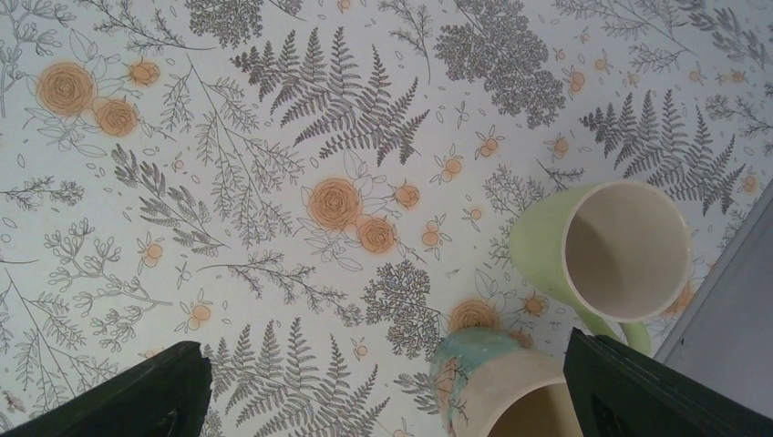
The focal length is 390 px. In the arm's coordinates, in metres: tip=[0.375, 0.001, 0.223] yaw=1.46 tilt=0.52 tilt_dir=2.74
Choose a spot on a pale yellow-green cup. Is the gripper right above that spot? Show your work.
Pale yellow-green cup: pixel (600, 245)
Spot straight below the gripper: (356, 281)
Error right in the picture ~ 0.183 m
Error up in the picture ~ 0.025 m
Picture right, in the arm's axes = (cos(yaw), sin(yaw)) = (cos(1.46), sin(1.46)) = (0.111, 0.994)
Picture up, in the arm's axes = (-sin(yaw), cos(yaw)) = (-0.994, 0.111)
Move = error right * picture right + error up * picture up = 0.183 * (0.111, 0.994) + 0.025 * (-0.994, 0.111) = (-0.005, 0.185) m
New position = tip + move = (0.375, 0.001) + (-0.005, 0.185) = (0.370, 0.186) m
Length of the move = sqrt((-0.005)**2 + 0.185**2) = 0.185 m
Lined up (within 0.02 m)? 0.185 >= 0.02, so no
